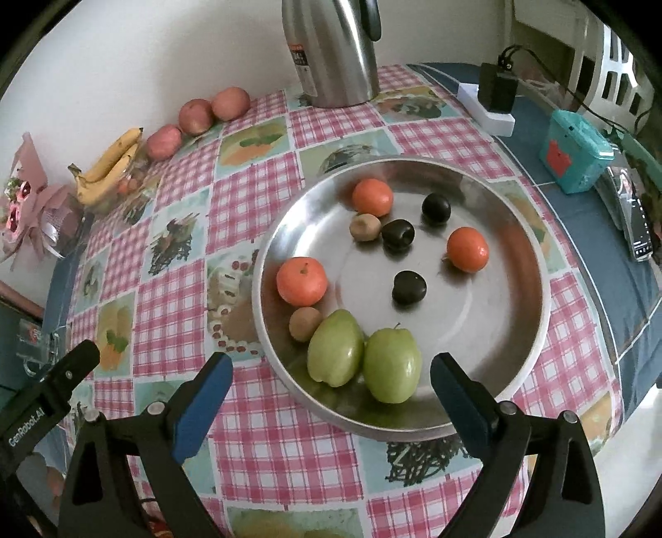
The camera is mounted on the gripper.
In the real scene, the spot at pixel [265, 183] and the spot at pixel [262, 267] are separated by 0.14 m, point to point.
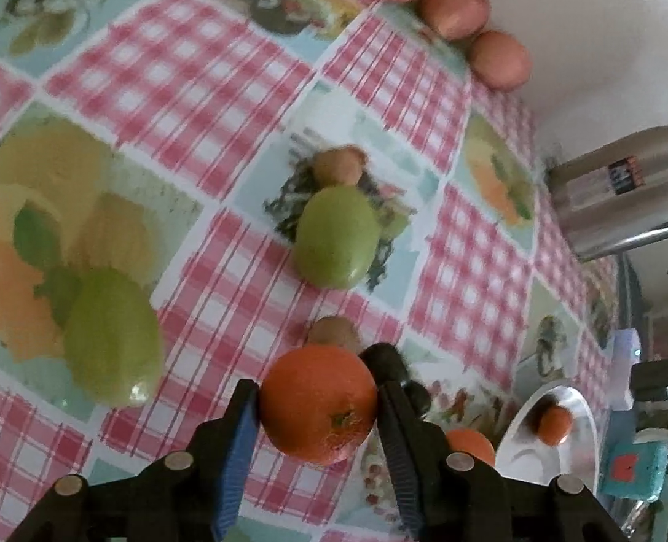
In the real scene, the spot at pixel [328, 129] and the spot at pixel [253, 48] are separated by 0.07 m, point to point.
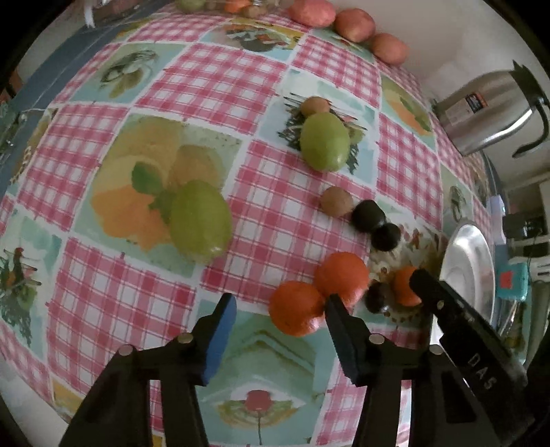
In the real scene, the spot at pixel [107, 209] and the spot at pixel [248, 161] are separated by 0.12 m, point to point.
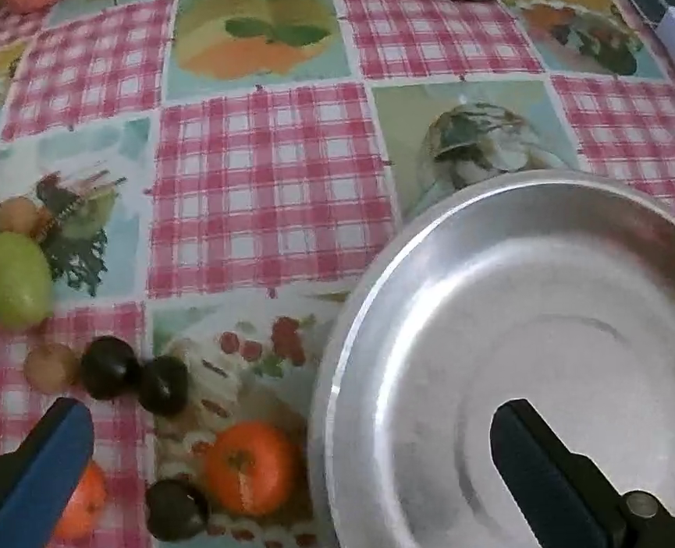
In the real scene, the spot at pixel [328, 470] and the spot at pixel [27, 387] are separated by 0.16 m, point to point.
